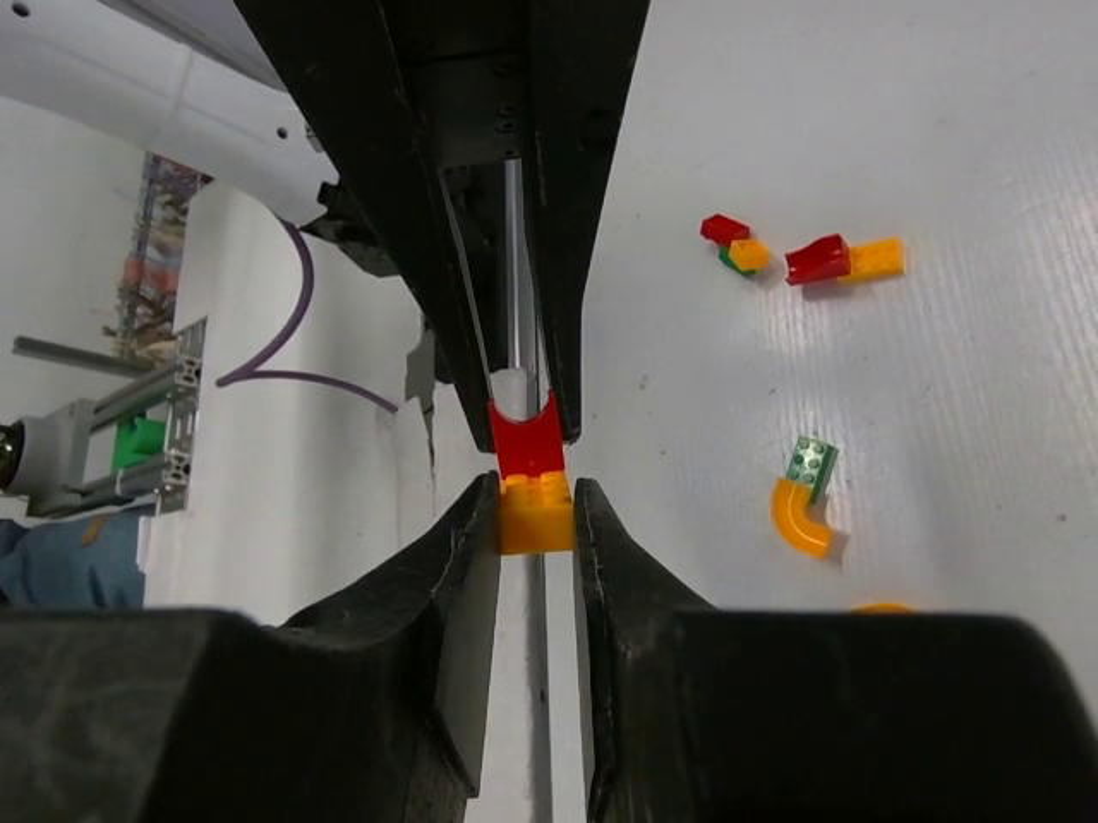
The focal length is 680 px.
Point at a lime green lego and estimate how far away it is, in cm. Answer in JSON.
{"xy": [814, 455], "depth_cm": 34.3}
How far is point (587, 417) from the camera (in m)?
0.448
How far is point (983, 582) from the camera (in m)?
0.295
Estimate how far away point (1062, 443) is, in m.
0.287
